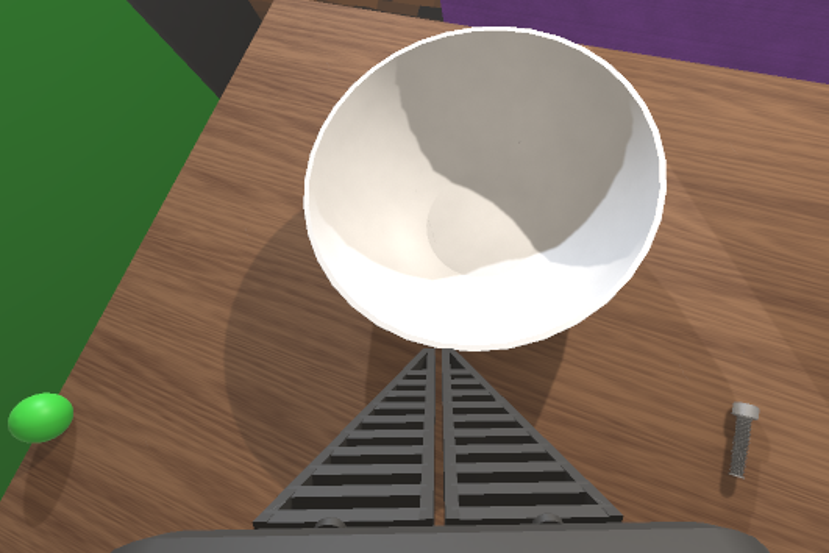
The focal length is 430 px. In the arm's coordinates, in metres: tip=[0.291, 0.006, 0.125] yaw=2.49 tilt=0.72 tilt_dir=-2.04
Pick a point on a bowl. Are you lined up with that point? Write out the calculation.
Bowl: at (484, 188)
Where the gripper would land, going straight down: (473, 382)
Gap right in the image ~ 0.012 m
Gap up in the image ~ 0.136 m
Image right, in the arm's axes = (cos(yaw), sin(yaw)) = (cos(2.49), sin(2.49)) = (-0.795, 0.606)
Image up, in the arm's axes = (-sin(yaw), cos(yaw)) = (-0.606, -0.795)
Move = gap right * image right + gap up * image up = 0.012 * (-0.795, 0.606) + 0.136 * (-0.606, -0.795) = (-0.092, -0.101) m
New position = tip + move = (0.291, 0.006) + (-0.092, -0.101) = (0.199, -0.095) m
Distance to move = sqrt((-0.092)**2 + (-0.101)**2) = 0.137 m
Lined up (within 0.02 m)? 0.137 >= 0.02, so no
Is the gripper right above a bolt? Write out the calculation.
Bolt: at (742, 435)
Where the gripper would land, going straight down: (473, 382)
Gap right in the image ~ 0.149 m
Gap up in the image ~ -0.032 m
Image right, in the arm's axes = (cos(yaw), sin(yaw)) = (cos(2.49), sin(2.49)) = (-0.795, 0.606)
Image up, in the arm's axes = (-sin(yaw), cos(yaw)) = (-0.606, -0.795)
Move = gap right * image right + gap up * image up = 0.149 * (-0.795, 0.606) + (-0.032) * (-0.606, -0.795) = (-0.099, 0.116) m
New position = tip + move = (0.291, 0.006) + (-0.099, 0.116) = (0.192, 0.122) m
Distance to move = sqrt((-0.099)**2 + 0.116**2) = 0.153 m
Lined up (within 0.02 m)? 0.153 >= 0.02, so no
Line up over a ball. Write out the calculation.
Ball: at (41, 417)
Where the gripper would land, going straight down: (473, 382)
Gap right in the image ~ -0.284 m
Gap up in the image ~ -0.018 m
Image right, in the arm's axes = (cos(yaw), sin(yaw)) = (cos(2.49), sin(2.49)) = (-0.795, 0.606)
Image up, in the arm's axes = (-sin(yaw), cos(yaw)) = (-0.606, -0.795)
Move = gap right * image right + gap up * image up = -0.284 * (-0.795, 0.606) + (-0.018) * (-0.606, -0.795) = (0.237, -0.158) m
New position = tip + move = (0.291, 0.006) + (0.237, -0.158) = (0.528, -0.152) m
Distance to move = sqrt(0.237**2 + (-0.158)**2) = 0.285 m
Lined up before moving (within 0.02 m)? 0.285 >= 0.02, so no
